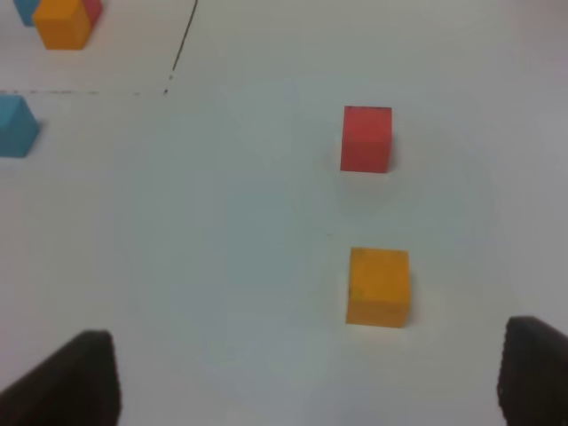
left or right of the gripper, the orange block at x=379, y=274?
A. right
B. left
A
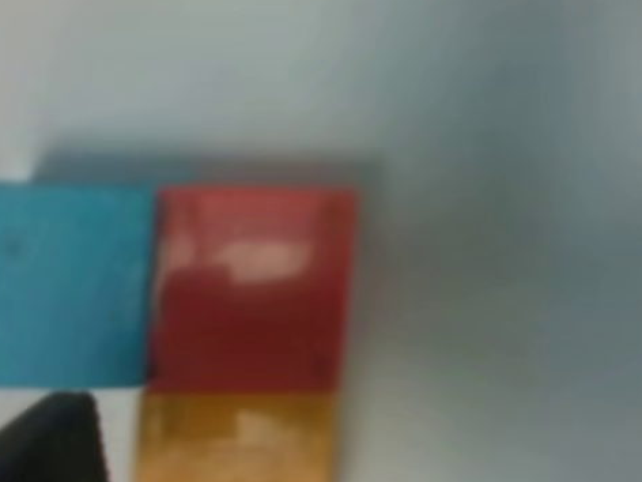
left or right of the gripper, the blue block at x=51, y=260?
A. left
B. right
A
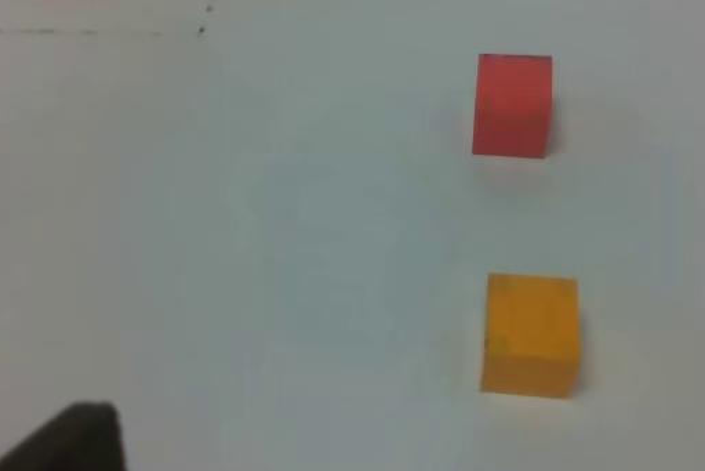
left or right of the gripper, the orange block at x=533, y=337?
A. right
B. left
A
